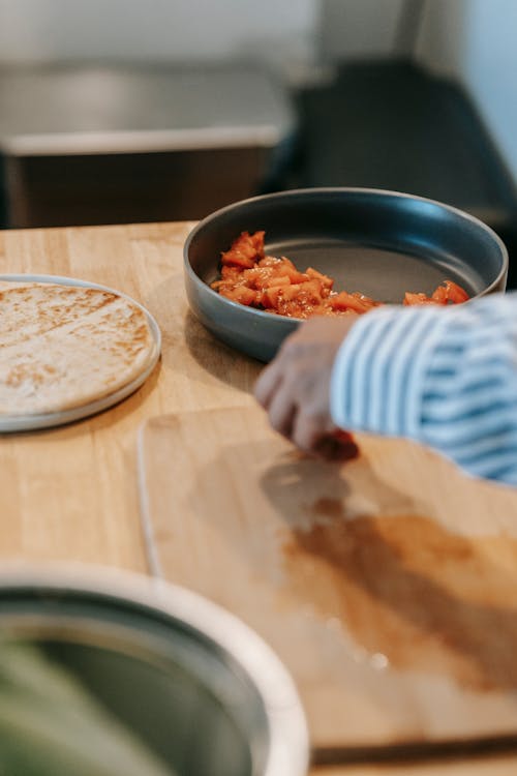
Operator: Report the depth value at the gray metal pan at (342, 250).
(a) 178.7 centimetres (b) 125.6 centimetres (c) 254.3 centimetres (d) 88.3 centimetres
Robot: b
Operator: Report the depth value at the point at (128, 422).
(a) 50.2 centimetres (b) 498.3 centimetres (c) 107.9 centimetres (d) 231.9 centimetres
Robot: c
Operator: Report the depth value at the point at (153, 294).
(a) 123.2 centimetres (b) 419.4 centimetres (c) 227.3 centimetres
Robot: a
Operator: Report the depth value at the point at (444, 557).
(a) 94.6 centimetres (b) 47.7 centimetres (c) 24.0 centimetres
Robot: a
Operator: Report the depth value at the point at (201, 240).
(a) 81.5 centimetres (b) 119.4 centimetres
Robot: b
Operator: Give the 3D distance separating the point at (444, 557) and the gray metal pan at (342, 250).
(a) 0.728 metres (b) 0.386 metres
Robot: b
